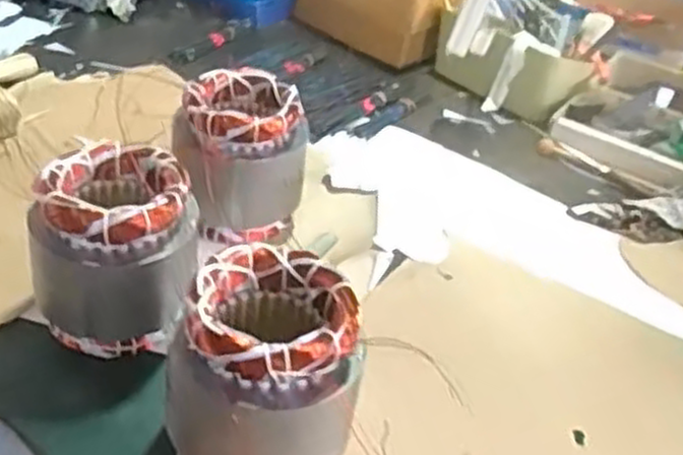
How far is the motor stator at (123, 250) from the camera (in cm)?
74.7
